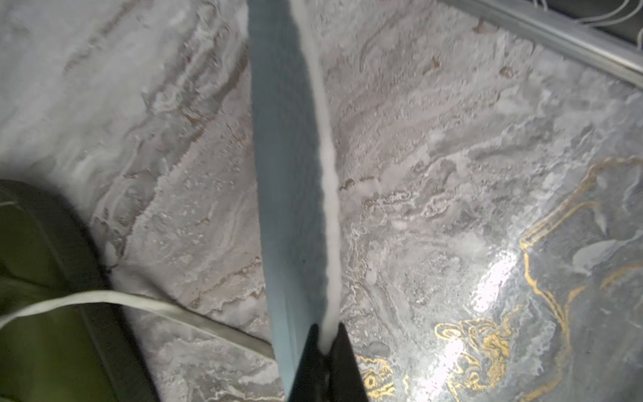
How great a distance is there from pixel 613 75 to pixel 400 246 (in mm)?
170

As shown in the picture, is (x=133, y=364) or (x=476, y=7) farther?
(x=133, y=364)

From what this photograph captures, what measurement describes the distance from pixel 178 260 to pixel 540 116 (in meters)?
0.286

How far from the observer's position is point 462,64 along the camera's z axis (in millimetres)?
179

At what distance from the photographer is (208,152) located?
0.224 meters

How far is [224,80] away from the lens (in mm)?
222

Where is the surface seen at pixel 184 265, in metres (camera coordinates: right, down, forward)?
(-0.112, 0.048, 0.226)

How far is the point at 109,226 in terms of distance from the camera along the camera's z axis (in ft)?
0.797

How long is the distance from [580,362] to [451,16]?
0.752 ft

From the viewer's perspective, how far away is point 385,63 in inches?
7.52

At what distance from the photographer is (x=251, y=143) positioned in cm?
21.6

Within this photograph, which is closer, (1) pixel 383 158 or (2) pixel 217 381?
(1) pixel 383 158

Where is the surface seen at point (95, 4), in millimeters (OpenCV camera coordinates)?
(-216, -176, 255)

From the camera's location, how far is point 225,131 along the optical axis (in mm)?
221

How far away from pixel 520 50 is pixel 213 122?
9.16 inches

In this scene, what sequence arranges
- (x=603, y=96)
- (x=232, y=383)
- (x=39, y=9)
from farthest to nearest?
(x=39, y=9), (x=232, y=383), (x=603, y=96)

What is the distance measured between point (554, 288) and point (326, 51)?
21.8 cm

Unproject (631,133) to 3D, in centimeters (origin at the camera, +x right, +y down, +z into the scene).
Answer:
(19.5, -3.9, 16.0)

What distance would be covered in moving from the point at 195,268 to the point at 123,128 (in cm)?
13.5

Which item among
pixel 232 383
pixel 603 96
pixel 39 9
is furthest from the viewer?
pixel 39 9

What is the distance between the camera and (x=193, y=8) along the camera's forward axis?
231mm

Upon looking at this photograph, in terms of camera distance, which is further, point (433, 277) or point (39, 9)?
point (39, 9)

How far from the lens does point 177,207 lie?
228 mm
